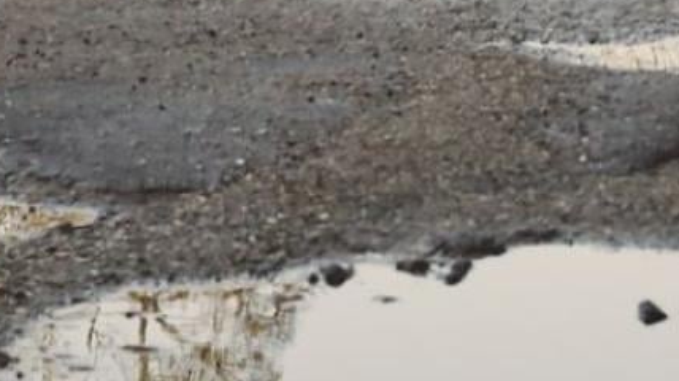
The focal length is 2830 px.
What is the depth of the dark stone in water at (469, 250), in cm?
789.1
